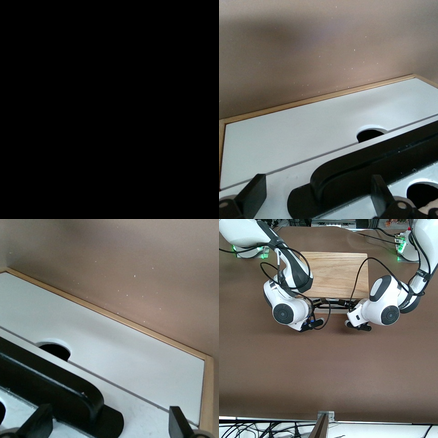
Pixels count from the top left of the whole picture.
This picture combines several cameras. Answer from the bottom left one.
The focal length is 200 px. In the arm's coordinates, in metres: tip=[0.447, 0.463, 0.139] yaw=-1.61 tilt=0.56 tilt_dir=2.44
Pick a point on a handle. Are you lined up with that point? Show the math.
Handle: pixel (26, 373)
Where the gripper would land: (112, 410)
Error right in the picture: about -0.063 m
Error up in the picture: about 0.034 m
Picture right, in the arm's axes = (cos(yaw), sin(yaw)) = (cos(-1.61), sin(-1.61)) = (-0.039, -0.999)
Picture up, in the arm's axes = (-sin(yaw), cos(yaw)) = (0.999, -0.039)
Move = error right * picture right + error up * picture up = -0.063 * (-0.039, -0.999) + 0.034 * (0.999, -0.039) = (0.036, 0.062) m
Goal = tip + move = (0.447, 0.463) + (0.036, 0.062) = (0.483, 0.525) m
Length of the move = sqrt(0.036^2 + 0.062^2) = 0.072 m
Lined up (within 0.02 m)? 0.072 >= 0.02, so no
